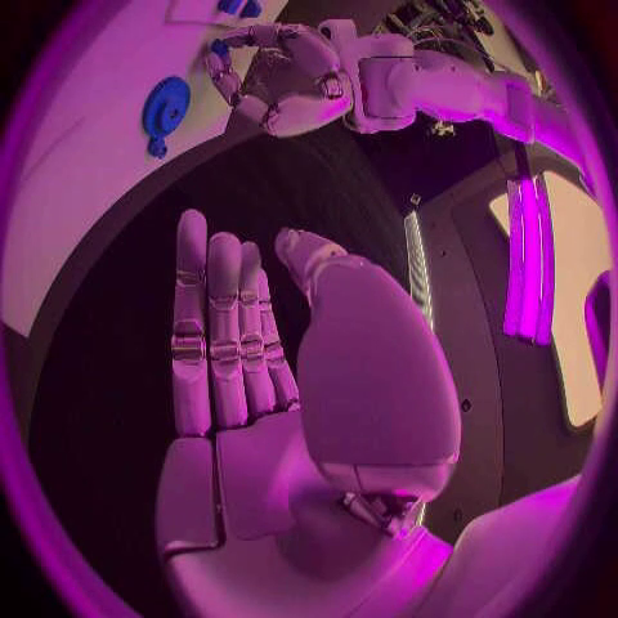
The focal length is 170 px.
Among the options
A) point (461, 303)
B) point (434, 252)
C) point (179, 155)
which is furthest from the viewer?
point (434, 252)

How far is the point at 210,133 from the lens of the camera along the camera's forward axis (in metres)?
0.212

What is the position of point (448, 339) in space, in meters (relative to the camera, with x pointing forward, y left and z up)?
(1.292, -1.344, -0.245)

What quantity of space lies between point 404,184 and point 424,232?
0.635m

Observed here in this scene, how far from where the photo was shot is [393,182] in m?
2.065

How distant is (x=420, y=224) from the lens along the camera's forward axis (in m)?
2.024

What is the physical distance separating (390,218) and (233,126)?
204.0cm

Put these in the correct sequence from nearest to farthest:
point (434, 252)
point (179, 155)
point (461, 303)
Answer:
1. point (179, 155)
2. point (461, 303)
3. point (434, 252)

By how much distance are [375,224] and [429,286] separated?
88.0 cm

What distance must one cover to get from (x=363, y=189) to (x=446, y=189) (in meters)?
1.574

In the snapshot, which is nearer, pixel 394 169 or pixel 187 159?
pixel 187 159

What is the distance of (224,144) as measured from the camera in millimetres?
279

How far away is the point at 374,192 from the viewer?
164.9cm

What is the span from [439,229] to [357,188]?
1.272m

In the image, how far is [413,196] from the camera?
2.058 meters

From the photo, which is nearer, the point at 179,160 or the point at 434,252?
the point at 179,160

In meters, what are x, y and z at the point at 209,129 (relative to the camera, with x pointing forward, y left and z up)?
(0.202, 0.159, 0.234)

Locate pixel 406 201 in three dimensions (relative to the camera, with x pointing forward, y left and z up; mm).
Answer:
(2170, -1511, 1266)

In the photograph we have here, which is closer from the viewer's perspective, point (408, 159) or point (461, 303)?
point (461, 303)

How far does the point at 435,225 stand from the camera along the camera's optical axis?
178.3 centimetres

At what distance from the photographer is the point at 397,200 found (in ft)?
7.260

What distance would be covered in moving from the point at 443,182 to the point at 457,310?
5.271 feet

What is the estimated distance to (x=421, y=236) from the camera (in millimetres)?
1956
